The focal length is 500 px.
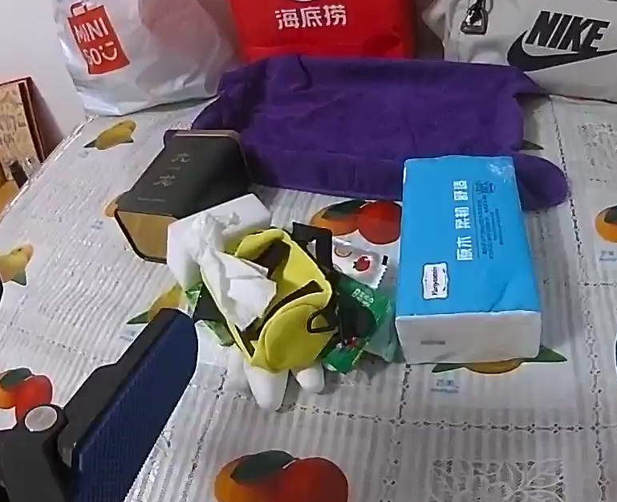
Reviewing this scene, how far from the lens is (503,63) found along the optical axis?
507 mm

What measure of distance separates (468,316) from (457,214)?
3.20 inches

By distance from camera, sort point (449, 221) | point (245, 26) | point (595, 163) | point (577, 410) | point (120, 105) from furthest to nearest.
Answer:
point (120, 105) → point (245, 26) → point (595, 163) → point (449, 221) → point (577, 410)

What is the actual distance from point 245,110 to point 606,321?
0.453 m

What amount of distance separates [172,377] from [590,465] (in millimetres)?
251

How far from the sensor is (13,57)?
86.4 centimetres

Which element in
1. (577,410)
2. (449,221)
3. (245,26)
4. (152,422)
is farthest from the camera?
(245,26)

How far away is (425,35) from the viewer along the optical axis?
63.2 cm

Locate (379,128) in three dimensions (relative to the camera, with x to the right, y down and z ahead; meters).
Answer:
(0.075, -0.131, 0.515)

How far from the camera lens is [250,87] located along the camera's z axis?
594 millimetres

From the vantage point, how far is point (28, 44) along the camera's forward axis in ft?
2.734

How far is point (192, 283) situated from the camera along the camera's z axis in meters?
0.377

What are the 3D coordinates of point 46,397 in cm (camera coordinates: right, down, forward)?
(-22.0, 12.6, 35.7)

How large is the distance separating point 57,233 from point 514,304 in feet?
1.550

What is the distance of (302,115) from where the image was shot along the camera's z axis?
558mm

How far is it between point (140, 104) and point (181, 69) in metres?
0.085

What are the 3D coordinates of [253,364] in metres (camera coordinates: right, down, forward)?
(-0.037, 0.072, 0.310)

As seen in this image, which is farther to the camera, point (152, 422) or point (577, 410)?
point (577, 410)

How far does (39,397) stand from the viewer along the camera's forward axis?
0.357 m

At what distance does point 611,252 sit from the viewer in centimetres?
33.8

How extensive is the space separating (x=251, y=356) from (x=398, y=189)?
20.4 cm

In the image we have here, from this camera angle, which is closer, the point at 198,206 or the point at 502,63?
the point at 198,206

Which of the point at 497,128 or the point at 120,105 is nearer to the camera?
the point at 497,128
